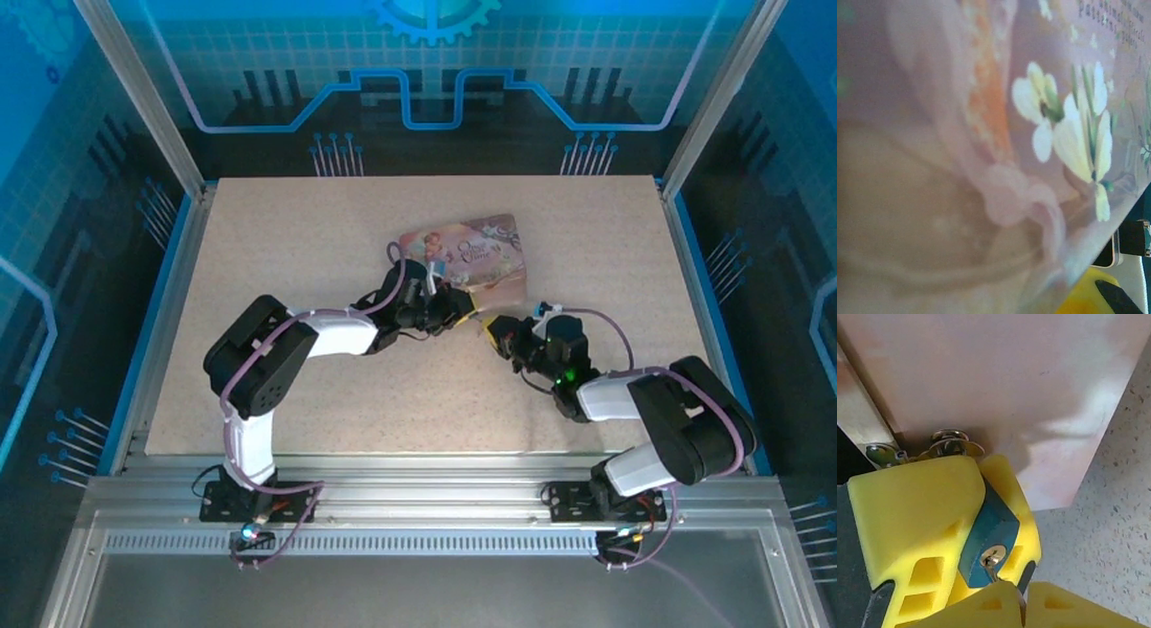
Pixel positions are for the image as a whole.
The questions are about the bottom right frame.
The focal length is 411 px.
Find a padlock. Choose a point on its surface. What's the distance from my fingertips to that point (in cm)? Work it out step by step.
Where the fingertips would meet: pixel (1024, 605), depth ≈ 9.3 cm
Padlock: pixel (993, 537), depth ≈ 10.8 cm
Ahead = object depth - fingertip depth = 10.8 - 9.3 = 1.5 cm
Right of the fingertips ≈ -0.8 cm
Down from the fingertips ≈ -1.3 cm
Distance = √(ahead² + right² + down²) = √(1.5² + (-0.8)² + (-1.3)²) = 2.1 cm
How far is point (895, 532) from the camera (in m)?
0.11
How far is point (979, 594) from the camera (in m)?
0.08
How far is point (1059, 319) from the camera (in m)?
0.09
